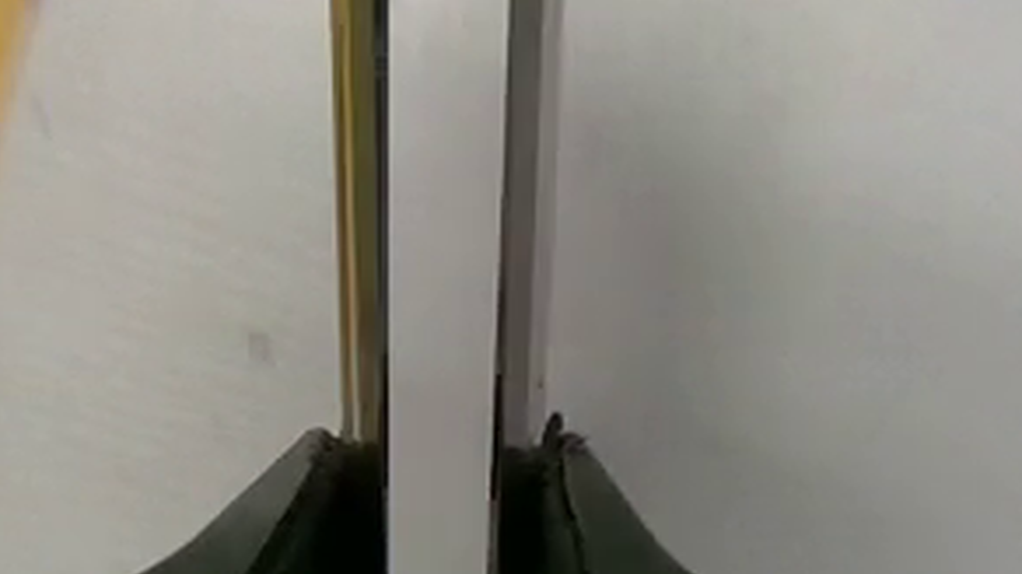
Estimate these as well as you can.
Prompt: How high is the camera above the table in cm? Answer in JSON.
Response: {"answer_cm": 22.2}

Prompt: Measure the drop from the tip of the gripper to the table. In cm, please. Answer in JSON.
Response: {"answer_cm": 8.0}

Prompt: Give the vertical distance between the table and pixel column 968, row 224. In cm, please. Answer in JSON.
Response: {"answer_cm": 0.0}

